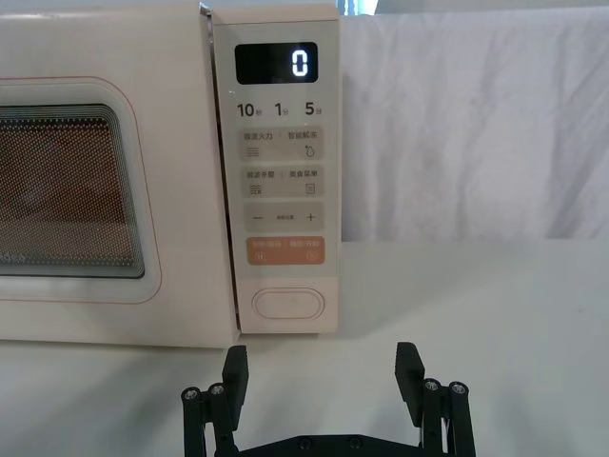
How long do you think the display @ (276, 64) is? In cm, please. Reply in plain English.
From one end to the other, the display @ (276, 64) is roughly 5.2 centimeters.
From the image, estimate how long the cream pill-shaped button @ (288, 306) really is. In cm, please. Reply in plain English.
Taking its longest dimension, the cream pill-shaped button @ (288, 306) measures about 5.6 centimeters.
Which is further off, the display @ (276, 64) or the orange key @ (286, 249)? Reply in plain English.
Of the display @ (276, 64) and the orange key @ (286, 249), the one sitting further away is the orange key.
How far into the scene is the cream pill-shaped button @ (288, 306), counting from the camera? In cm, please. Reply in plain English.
The depth of the cream pill-shaped button @ (288, 306) is 29.7 centimeters.
